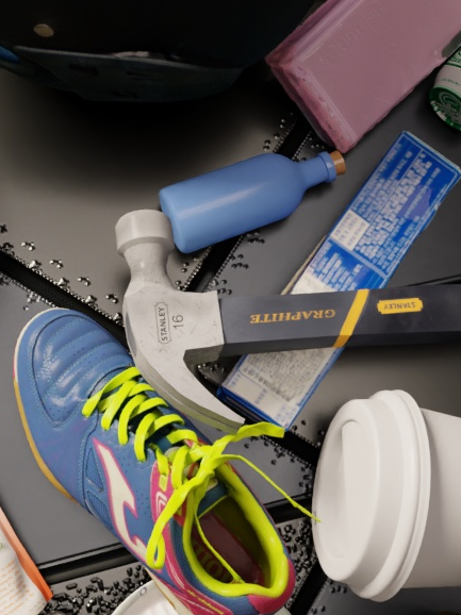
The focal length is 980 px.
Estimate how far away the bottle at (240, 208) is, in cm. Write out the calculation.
Endpoints: (170, 222), (344, 163)
Physical size ≈ 12.9 cm
Size in the image = √((344 − 170)² + (222 − 163)²) = 184 px
Distance from the camera = focal length × physical size ÷ size in the image = 980 × 12.9 ÷ 184 = 68.7 cm
